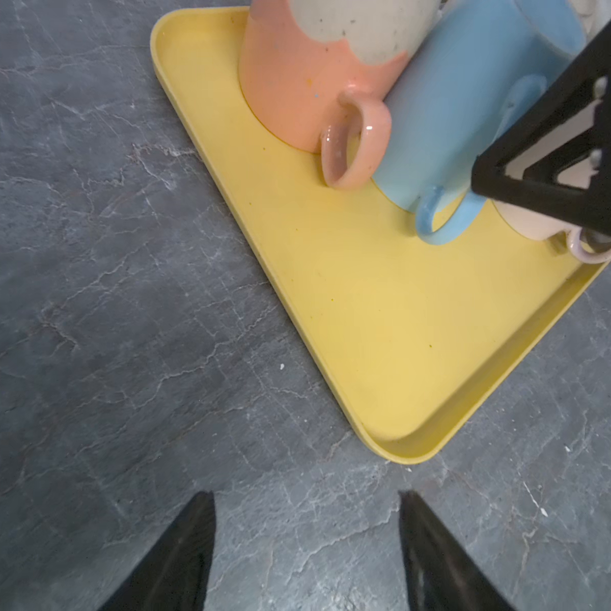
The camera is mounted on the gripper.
the peach mug located at (312, 87) sideways correction (m)	0.005 right
nearer jaws the light blue mug located at (499, 47) vs the yellow tray located at (418, 321)	yellow tray
camera depth of the peach mug located at (312, 87) (m)	0.183
